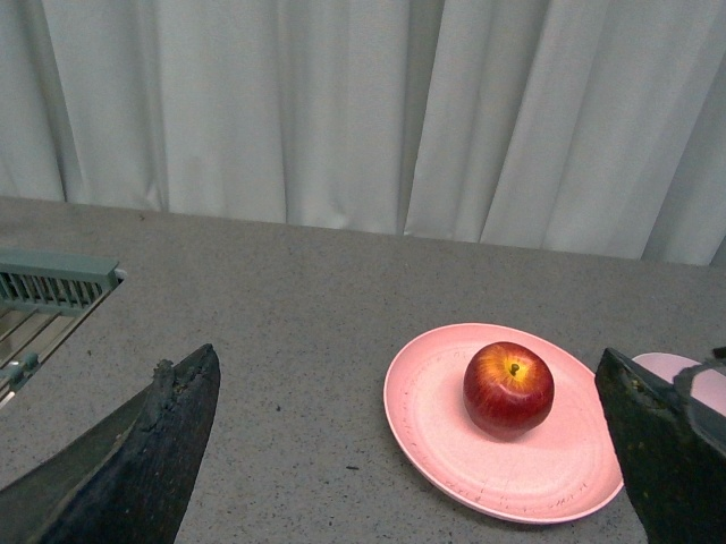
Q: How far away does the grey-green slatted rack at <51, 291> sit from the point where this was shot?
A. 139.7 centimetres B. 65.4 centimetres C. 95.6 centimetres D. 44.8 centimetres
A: B. 65.4 centimetres
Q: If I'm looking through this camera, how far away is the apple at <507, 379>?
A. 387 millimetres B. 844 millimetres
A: A. 387 millimetres
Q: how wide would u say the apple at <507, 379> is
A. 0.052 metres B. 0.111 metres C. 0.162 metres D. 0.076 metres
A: D. 0.076 metres
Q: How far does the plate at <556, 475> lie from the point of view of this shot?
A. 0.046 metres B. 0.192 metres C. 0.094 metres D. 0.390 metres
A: D. 0.390 metres
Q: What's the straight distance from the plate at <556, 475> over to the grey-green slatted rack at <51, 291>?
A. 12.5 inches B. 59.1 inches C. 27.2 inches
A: C. 27.2 inches
